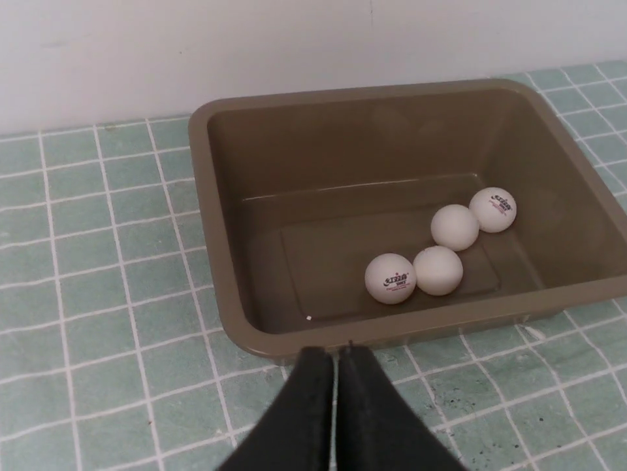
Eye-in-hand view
Depth reading at the spot at 435,237? Measure in inches. Digits only.
20
The spot at 30,384 or the spot at 203,73, farther from camera?
spot at 203,73
distance camera the spot at 403,267
Measure in inches. Digits only.
18
What is the depth value of the spot at 140,348? Measure in inches. Digits only.
17
please estimate depth for the spot at 112,289
Measure in inches. Digits only.
18
What's the 3D distance the spot at 203,73 to the spot at 508,366? Measure in inches. Digits only.
15
